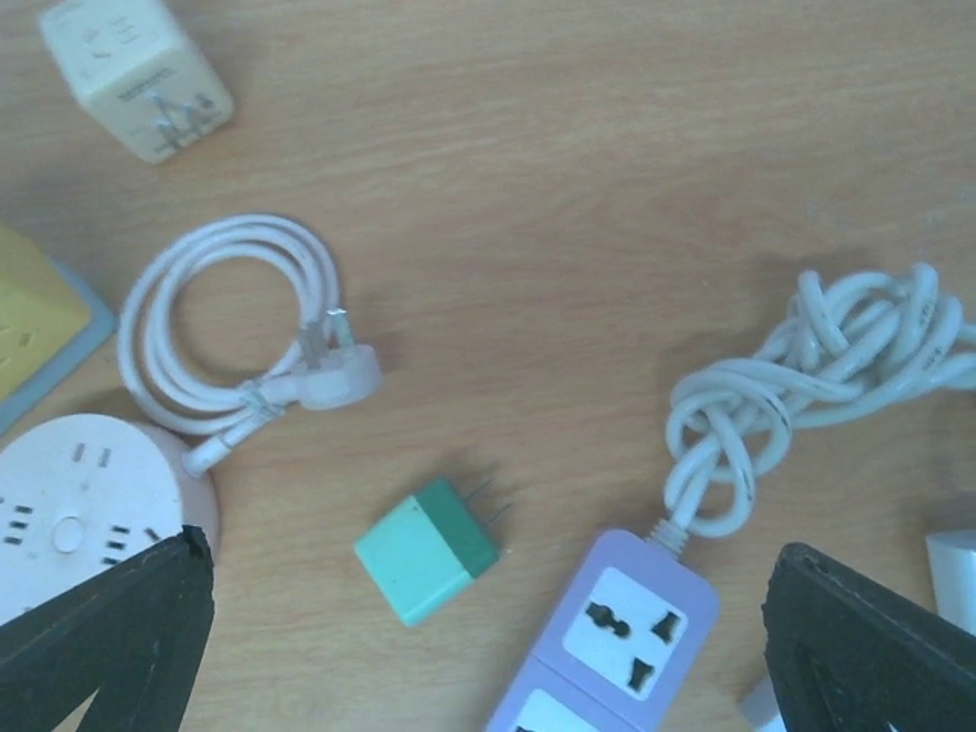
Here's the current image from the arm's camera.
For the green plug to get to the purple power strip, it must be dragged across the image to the right.
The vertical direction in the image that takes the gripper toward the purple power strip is down.
